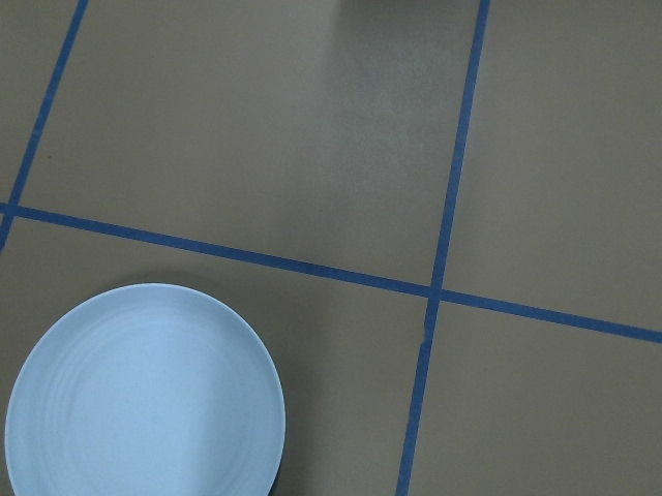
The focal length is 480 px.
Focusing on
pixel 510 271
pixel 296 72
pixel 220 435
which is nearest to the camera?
pixel 220 435

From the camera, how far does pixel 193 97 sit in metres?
0.472

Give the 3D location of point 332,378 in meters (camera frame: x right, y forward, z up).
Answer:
(0.000, 0.421, -0.117)

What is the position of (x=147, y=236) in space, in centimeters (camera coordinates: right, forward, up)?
(-17.2, 44.6, 1.0)

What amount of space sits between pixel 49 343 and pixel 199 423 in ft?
0.471

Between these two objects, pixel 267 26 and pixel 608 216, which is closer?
pixel 608 216

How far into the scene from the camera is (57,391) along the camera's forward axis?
16.04 inches

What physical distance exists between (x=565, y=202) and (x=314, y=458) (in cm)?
32.6

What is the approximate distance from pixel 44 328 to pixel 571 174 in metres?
0.508

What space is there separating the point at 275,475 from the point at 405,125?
1.118ft

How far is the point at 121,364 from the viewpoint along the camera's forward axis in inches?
16.47

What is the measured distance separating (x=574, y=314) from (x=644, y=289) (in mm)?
70

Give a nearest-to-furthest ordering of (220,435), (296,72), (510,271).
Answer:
(220,435) → (510,271) → (296,72)

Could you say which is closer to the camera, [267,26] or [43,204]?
[43,204]

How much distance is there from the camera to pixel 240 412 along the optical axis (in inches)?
16.24

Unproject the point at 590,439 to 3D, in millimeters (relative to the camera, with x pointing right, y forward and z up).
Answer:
(222, 410, -166)

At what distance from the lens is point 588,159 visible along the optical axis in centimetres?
45.9

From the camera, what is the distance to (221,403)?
415 mm

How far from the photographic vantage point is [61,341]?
40.8 cm

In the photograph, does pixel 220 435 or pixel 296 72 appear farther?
pixel 296 72

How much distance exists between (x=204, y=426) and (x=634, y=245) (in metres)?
0.421

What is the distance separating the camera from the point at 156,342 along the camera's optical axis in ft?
1.387

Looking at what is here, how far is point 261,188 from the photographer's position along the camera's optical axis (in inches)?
17.87
